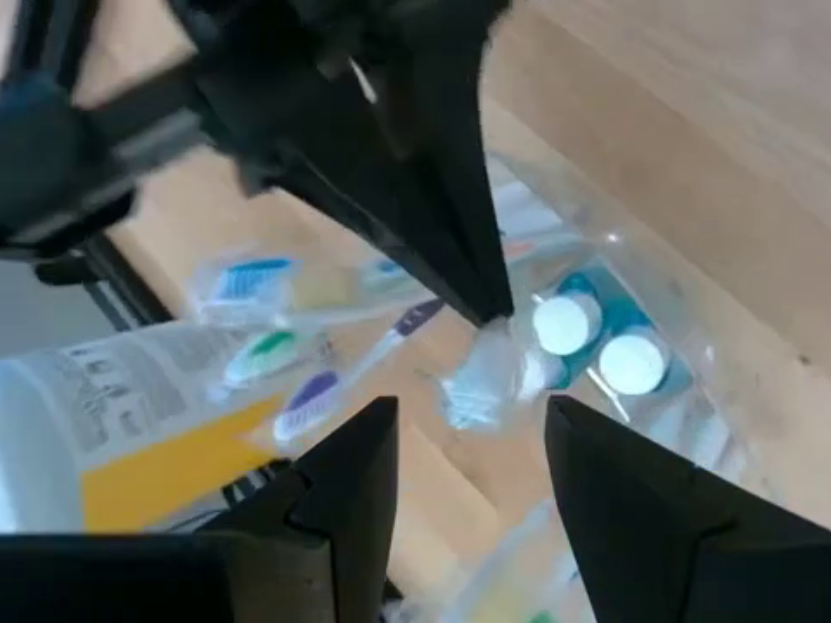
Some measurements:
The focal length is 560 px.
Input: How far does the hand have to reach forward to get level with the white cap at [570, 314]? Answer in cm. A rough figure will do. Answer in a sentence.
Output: Along where the gripper points, the separation between its tips and the white cap at [570, 314] is 10 cm.
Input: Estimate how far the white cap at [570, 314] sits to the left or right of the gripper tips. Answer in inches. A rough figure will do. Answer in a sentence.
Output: The sideways correction needed to align the end effector with the white cap at [570, 314] is 2 in right.
